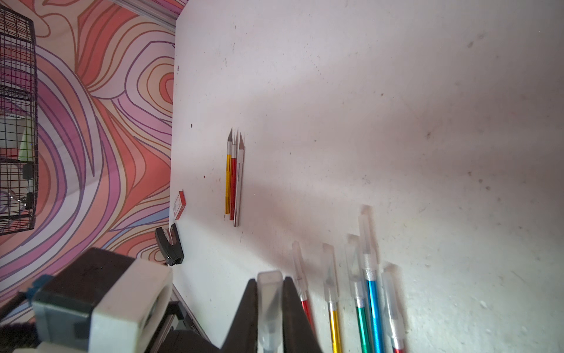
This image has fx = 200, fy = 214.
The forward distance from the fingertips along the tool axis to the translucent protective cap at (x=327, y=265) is 8 centimeters.
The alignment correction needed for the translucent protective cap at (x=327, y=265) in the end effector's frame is 5 centimeters to the right and 7 centimeters down.
